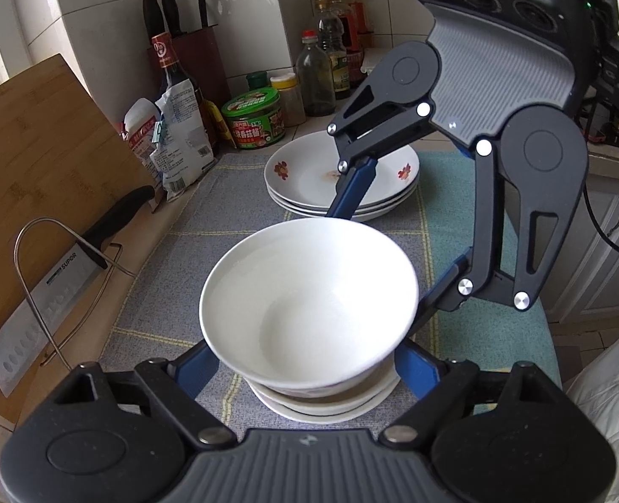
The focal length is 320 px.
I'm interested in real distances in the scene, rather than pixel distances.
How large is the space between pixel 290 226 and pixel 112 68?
1.556 feet

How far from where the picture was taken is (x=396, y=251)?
161 millimetres

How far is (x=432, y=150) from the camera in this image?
0.45m

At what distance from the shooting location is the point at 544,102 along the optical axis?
94 millimetres

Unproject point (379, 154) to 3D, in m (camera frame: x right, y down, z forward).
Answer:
(0.041, -0.057, 0.176)

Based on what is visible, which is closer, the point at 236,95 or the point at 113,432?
the point at 113,432

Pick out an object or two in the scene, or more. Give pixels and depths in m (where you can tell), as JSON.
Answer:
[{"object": "bamboo cutting board", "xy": [27, 186]}, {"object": "green jar", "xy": [254, 118], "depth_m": 0.485}, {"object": "teal cloth", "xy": [481, 330], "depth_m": 0.235}, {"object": "cleaver", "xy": [49, 309], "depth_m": 0.227}, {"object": "white bowl", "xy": [307, 296], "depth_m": 0.191}]

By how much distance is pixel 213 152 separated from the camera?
20.78 inches

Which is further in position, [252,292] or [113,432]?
[252,292]

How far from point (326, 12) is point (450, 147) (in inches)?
15.43

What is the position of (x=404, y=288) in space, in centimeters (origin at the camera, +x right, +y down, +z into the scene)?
(4.6, 1.8, 14.9)

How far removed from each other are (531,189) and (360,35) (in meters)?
0.85

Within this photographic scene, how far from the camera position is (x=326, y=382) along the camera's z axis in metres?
0.11

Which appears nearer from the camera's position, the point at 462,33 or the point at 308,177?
the point at 462,33

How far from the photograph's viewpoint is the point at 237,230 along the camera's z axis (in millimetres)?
374

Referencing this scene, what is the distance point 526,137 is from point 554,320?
3.893 ft

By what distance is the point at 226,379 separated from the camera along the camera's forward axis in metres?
0.24

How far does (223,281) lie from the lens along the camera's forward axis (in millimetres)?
173
